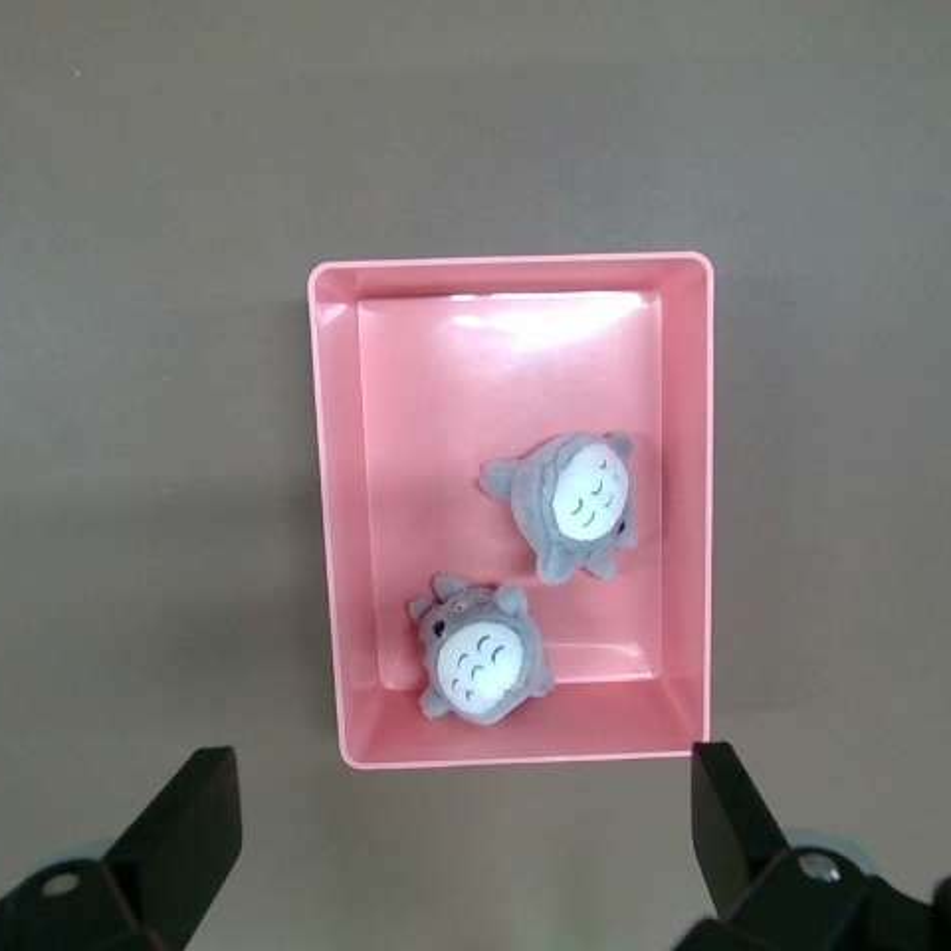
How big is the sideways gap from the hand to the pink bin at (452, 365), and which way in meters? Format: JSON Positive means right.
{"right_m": -0.031}
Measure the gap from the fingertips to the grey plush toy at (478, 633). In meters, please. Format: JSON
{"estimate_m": 0.360}
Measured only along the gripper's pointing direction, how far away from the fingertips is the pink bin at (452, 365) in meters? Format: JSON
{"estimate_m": 0.406}
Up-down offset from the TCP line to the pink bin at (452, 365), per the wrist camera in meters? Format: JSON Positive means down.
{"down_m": -0.095}
